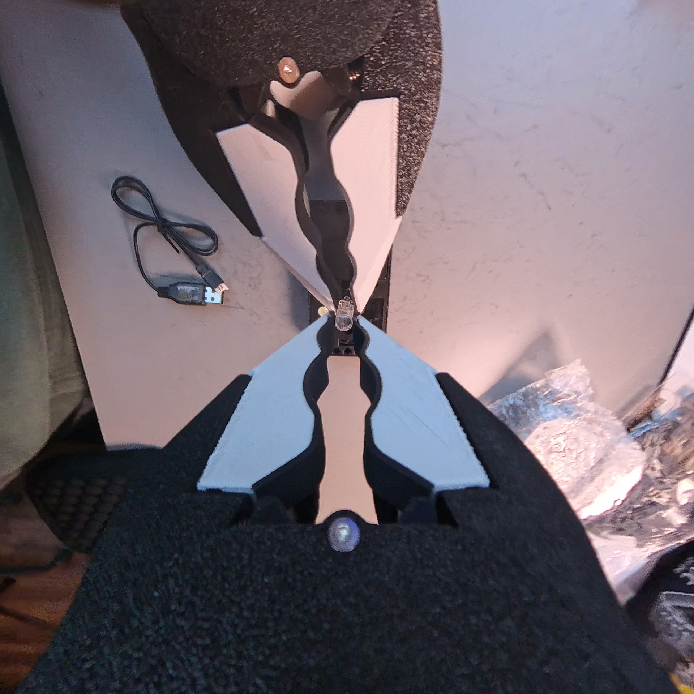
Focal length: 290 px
How far does the spot at (48,635) lie from the point of view of this shot?
(A) 164 centimeters
(B) 84 centimeters
A
Depth-wise, which is further back, the spot at (141,484) or the spot at (27,245)?
(A) the spot at (141,484)
(B) the spot at (27,245)
B
State how much farther from the camera the spot at (122,416) is than the spot at (301,69).
(A) 18 centimeters
(B) 8 centimeters
(C) 4 centimeters
(D) 39 centimeters
A
What is the distance between the camera and the spot at (551,172)?
(A) 3 centimeters
(B) 19 centimeters
(C) 11 centimeters
(D) 6 centimeters
B
Is the spot at (498,474) less than 4 centimeters from the camera?
(A) No
(B) Yes
A
